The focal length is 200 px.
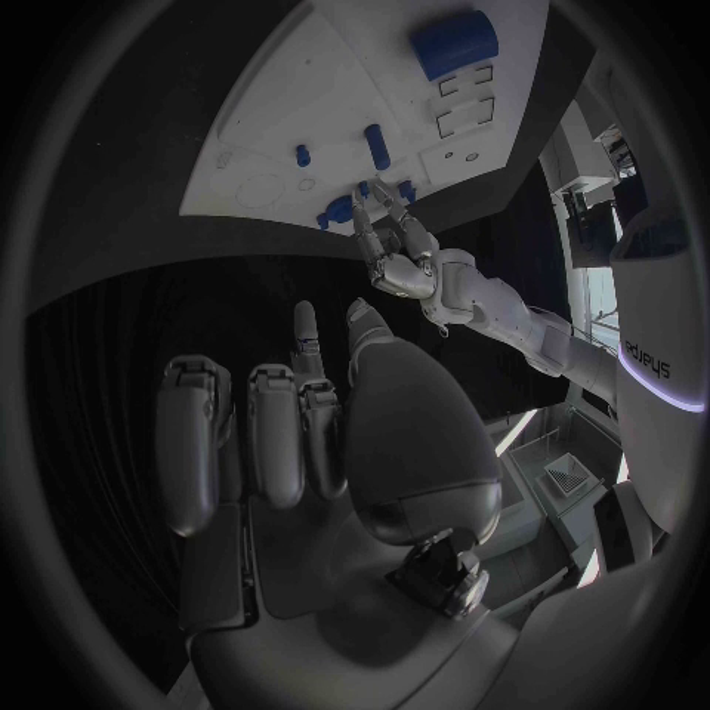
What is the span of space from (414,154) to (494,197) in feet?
1.328

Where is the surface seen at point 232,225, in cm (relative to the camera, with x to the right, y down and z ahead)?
(-17.7, -15.5, 24.5)

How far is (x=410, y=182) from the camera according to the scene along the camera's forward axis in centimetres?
27.7

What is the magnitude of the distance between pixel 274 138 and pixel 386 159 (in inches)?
4.12

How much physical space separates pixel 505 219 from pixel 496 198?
81.2cm

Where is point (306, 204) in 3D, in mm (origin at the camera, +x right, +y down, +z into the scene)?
(-68, -189, 277)

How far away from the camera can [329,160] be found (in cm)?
18.6

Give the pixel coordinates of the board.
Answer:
[283, 133]

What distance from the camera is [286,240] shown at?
0.381m

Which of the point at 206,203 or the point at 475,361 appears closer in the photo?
the point at 206,203

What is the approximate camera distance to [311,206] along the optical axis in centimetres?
28.5

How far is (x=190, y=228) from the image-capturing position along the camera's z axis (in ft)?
0.639

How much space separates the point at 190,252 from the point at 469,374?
1.467 metres

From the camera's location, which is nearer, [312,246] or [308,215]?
[308,215]

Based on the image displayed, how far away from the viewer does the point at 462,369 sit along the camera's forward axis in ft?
3.905

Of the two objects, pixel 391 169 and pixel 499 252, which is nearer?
pixel 391 169

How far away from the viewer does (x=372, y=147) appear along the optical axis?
15.4 centimetres

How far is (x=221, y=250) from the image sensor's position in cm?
29.5
